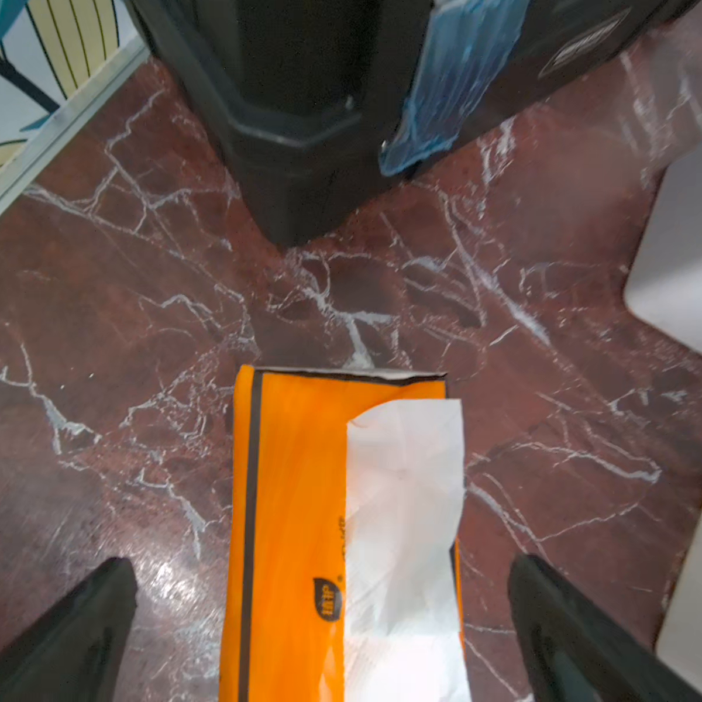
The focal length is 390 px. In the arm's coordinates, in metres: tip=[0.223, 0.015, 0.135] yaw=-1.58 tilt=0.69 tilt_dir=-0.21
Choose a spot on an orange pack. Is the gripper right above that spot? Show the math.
Orange pack: at (296, 408)
Spot straight below the gripper: (300, 528)
Gap right in the picture ~ -0.001 m
Gap up in the picture ~ 0.040 m
Picture right, in the arm's axes = (cos(yaw), sin(yaw)) = (cos(-1.58), sin(-1.58)) = (-0.009, -1.000)
Picture up, in the arm's axes = (-sin(yaw), cos(yaw)) = (1.000, -0.009)
Move = gap right * picture right + gap up * picture up = -0.001 * (-0.009, -1.000) + 0.040 * (1.000, -0.009) = (0.040, 0.001) m
New position = tip + move = (0.223, 0.015) + (0.040, 0.001) = (0.263, 0.016) m
Distance to move = sqrt(0.040**2 + 0.001**2) = 0.040 m
Lined up (within 0.02 m)? 0.040 >= 0.02, so no
